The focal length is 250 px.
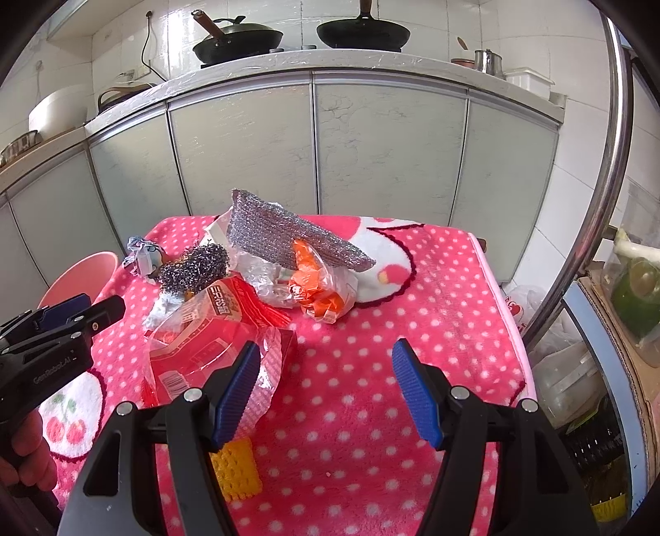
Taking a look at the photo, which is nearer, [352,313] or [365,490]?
[365,490]

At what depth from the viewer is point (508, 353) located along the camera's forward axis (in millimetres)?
181

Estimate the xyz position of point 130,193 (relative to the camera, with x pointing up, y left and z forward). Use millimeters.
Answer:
(277, 636, 596)

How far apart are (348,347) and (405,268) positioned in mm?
109

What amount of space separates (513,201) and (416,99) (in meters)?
0.441

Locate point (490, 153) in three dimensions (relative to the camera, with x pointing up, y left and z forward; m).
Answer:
(0.348, -0.443, 0.530)

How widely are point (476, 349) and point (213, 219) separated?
1.229 ft

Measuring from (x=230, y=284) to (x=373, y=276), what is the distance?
5.99 inches

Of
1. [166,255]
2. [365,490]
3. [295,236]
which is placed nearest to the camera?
[365,490]

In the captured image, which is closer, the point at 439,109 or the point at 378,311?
the point at 378,311

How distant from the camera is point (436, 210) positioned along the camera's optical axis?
2.184 feet

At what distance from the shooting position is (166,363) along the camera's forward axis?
13.0cm

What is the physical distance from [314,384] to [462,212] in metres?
0.692

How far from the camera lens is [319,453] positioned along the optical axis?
13.5 cm

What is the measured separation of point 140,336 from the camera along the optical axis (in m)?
0.204

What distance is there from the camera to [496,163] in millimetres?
548

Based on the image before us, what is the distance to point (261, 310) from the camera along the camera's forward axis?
0.138 metres

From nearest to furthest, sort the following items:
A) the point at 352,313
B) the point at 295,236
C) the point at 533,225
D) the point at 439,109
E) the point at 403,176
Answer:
the point at 295,236
the point at 352,313
the point at 439,109
the point at 403,176
the point at 533,225

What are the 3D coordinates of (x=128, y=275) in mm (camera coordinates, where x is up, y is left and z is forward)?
(6, 271, 265)

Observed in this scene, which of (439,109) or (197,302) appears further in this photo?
(439,109)

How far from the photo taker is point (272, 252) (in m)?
0.222

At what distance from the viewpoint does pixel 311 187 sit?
631mm

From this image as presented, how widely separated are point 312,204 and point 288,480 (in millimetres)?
633
